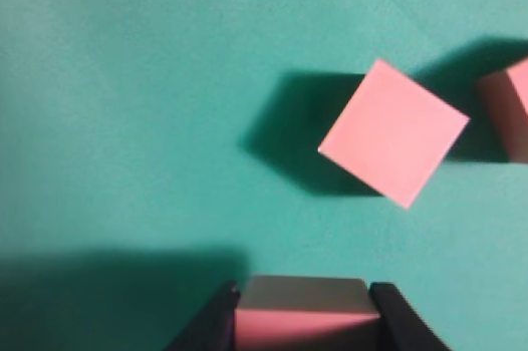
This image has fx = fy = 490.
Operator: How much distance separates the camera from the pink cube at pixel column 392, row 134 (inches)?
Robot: 5.4 inches
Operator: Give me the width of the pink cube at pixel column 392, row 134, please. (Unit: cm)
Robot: 3.0 centimeters
